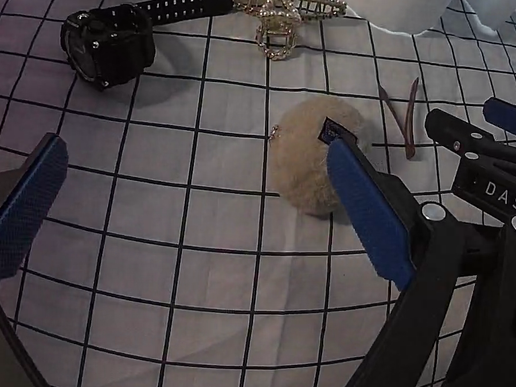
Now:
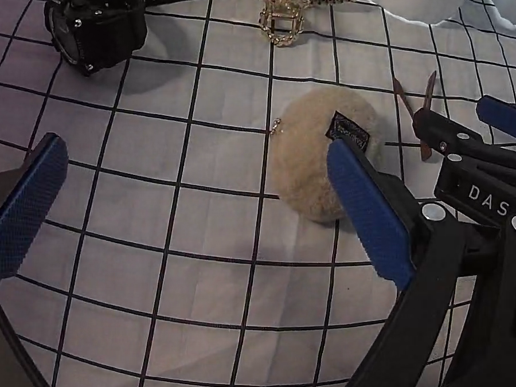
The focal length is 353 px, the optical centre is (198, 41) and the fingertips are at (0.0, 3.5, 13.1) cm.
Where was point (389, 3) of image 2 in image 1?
[373, 17]
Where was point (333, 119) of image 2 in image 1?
[324, 124]
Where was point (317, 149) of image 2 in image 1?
[310, 151]
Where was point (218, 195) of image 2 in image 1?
[224, 195]
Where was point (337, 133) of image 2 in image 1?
[328, 136]
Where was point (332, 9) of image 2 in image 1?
[322, 24]
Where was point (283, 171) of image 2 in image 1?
[282, 172]
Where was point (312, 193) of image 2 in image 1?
[308, 189]
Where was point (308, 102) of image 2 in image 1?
[302, 109]
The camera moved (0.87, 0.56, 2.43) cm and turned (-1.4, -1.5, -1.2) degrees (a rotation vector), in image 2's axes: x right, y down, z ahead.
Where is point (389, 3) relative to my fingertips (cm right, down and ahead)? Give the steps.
Same point in image 1: (373, 17)
Lens distortion: too large to triangulate
Depth by eye ≈ 24.7 cm
Right of the camera ≈ 14.9 cm
Down from the camera ≈ -3.0 cm
From the fingertips = (right, down, depth) - fingertips = (14.9, -3.0, 24.7) - (0.0, 3.5, 13.1) = (14.9, -6.5, 11.6) cm
Between the fingers? no
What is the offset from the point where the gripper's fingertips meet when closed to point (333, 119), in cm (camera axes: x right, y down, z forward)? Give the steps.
Same point in image 1: (324, 124)
Lens distortion: too large to triangulate
Depth by eye ≈ 16.2 cm
Right of the camera ≈ 6.7 cm
Down from the camera ≈ 3.8 cm
From the fingertips = (right, down, depth) - fingertips = (6.7, 3.8, 16.2) - (0.0, 3.5, 13.1) = (6.7, 0.3, 3.1) cm
Between the fingers? no
